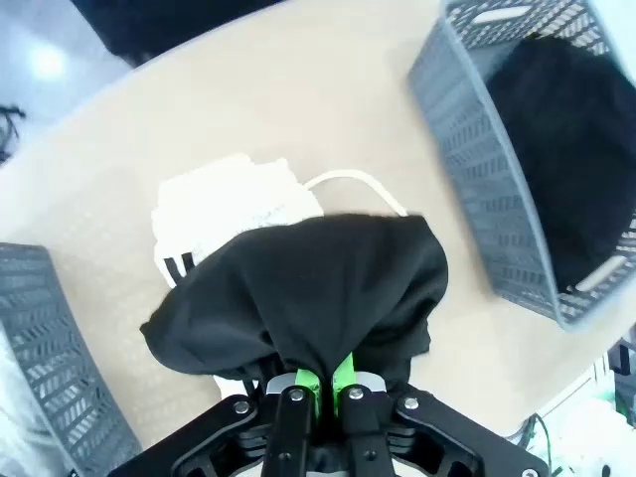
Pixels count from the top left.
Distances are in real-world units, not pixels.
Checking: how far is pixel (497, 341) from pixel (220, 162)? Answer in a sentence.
Going straight from pixel (497, 341) to pixel (220, 162) covers 361 mm.
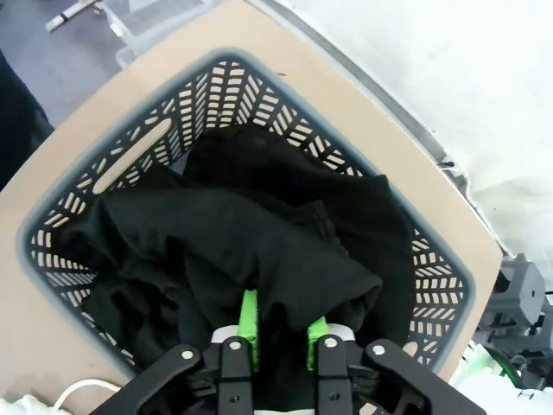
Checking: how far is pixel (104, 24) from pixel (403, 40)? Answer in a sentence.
Going straight from pixel (104, 24) to pixel (403, 40) covers 1472 mm.
